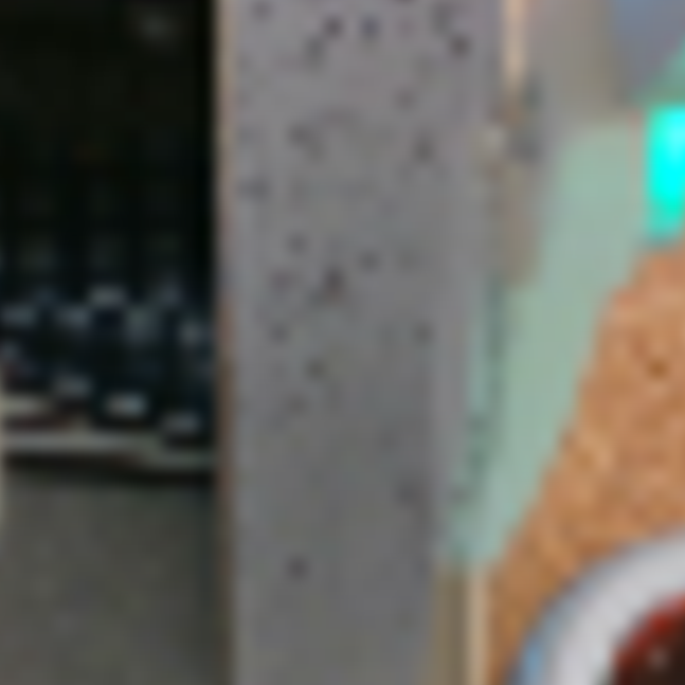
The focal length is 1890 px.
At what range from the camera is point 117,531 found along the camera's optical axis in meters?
1.815

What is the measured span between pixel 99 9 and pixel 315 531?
0.572 meters

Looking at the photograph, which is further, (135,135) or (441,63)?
(135,135)

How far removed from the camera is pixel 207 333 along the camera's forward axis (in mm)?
1756

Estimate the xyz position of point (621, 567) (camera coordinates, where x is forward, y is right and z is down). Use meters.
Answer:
(0.270, 0.040, 0.032)

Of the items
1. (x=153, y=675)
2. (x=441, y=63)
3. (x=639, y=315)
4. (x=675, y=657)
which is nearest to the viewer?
(x=675, y=657)

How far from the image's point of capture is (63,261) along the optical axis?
5.931 ft

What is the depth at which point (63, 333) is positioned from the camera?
1.766m

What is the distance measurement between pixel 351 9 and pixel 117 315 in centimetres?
67.1

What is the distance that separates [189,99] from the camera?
1.853 m

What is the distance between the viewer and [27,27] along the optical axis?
1.792 metres

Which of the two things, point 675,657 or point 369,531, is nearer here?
point 675,657

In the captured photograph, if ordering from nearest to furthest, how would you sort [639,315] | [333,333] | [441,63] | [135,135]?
[639,315] → [441,63] → [333,333] → [135,135]

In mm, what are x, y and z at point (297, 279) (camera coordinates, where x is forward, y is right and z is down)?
(1312, -31, -44)

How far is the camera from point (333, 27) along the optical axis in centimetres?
116.6

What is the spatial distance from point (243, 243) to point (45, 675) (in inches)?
23.72

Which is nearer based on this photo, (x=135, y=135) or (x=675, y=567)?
(x=675, y=567)

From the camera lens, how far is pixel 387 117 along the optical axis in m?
1.215

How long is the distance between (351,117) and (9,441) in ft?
2.299

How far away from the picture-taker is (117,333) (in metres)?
1.757

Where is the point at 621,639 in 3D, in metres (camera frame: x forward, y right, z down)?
(0.261, 0.038, 0.041)

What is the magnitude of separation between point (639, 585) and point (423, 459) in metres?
1.181

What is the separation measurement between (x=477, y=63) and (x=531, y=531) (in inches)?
35.08
